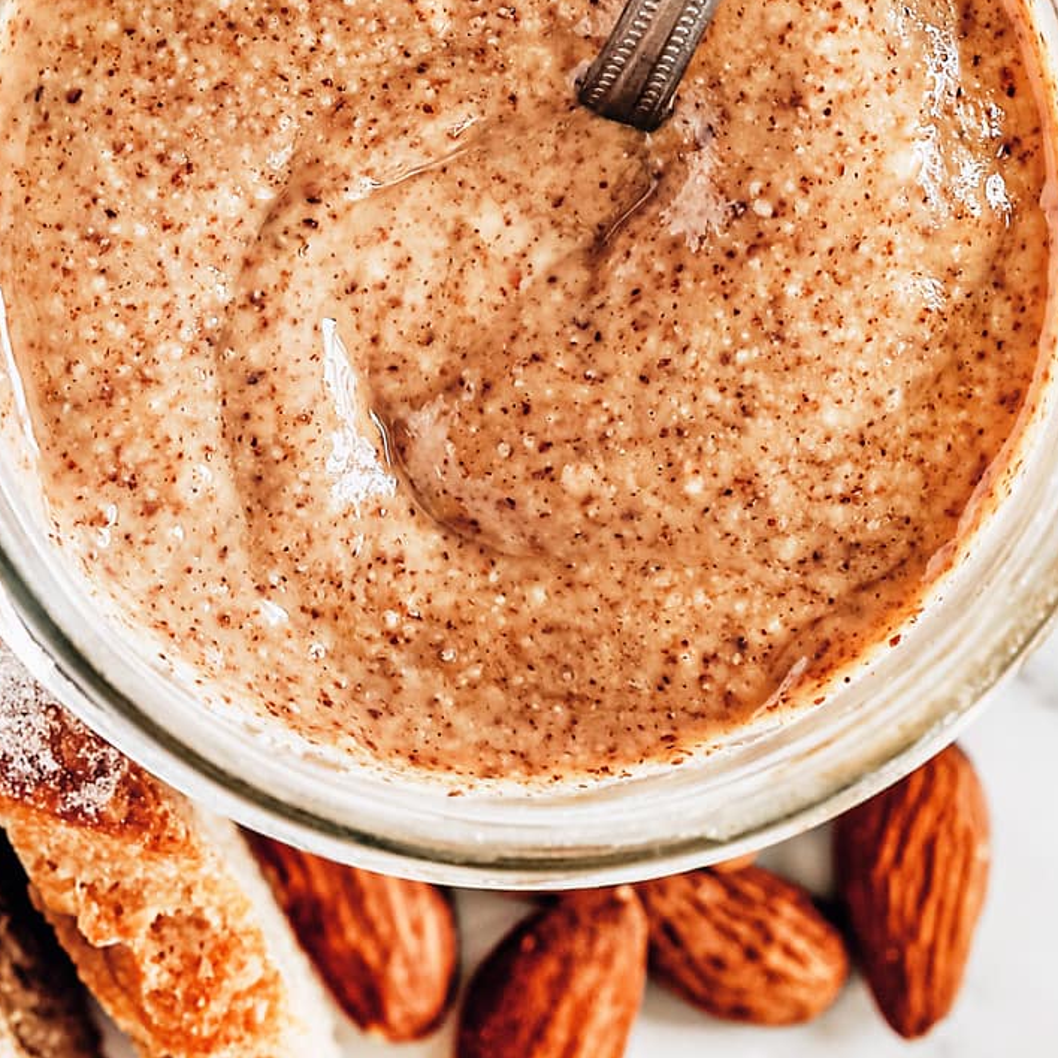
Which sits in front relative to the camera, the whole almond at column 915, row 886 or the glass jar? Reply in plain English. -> Comparing the whole almond at column 915, row 886 and the glass jar, the smaller distance from the camera belongs to the glass jar.
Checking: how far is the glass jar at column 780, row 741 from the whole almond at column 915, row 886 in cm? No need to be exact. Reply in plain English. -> From the glass jar at column 780, row 741 to the whole almond at column 915, row 886 it is 6 cm.
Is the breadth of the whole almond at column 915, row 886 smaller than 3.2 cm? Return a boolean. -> true
